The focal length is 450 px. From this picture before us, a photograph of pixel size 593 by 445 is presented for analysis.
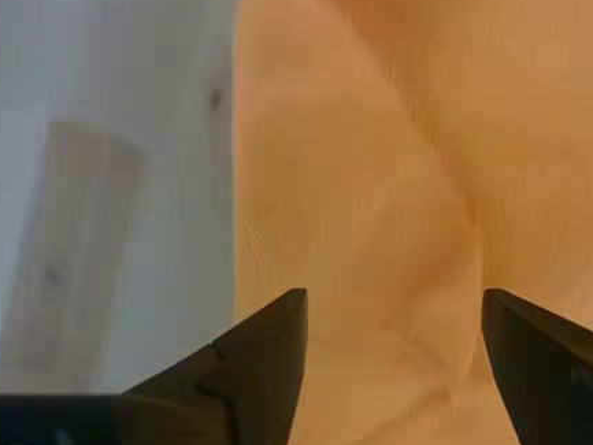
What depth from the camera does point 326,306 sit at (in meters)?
0.162

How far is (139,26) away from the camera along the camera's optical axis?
16.3 cm

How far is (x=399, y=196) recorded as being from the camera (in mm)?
153

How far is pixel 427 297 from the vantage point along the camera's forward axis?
0.156m

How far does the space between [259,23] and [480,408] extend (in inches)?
6.28

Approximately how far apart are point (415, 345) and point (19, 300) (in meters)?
0.154

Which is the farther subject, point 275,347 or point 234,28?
point 234,28

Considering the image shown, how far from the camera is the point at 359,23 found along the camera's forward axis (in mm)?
147

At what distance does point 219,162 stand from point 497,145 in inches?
3.85

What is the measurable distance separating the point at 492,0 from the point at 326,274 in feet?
0.353

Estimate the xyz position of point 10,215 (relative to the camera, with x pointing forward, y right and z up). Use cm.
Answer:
(18.2, -10.7, 0.2)

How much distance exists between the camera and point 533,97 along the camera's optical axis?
0.464 ft

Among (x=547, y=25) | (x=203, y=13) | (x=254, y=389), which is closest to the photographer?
(x=254, y=389)

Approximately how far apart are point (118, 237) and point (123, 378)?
5.6 centimetres

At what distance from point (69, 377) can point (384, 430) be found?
0.414 ft

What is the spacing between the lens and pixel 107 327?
0.181 m

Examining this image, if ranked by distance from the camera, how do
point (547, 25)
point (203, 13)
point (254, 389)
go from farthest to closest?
1. point (203, 13)
2. point (547, 25)
3. point (254, 389)

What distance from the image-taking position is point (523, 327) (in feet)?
0.257

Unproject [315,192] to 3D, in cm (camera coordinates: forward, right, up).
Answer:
(15.7, 0.7, 1.1)

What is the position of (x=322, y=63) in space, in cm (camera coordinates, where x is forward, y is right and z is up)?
(15.1, 0.9, 5.4)

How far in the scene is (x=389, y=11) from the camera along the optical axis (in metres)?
0.144

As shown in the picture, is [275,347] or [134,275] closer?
[275,347]
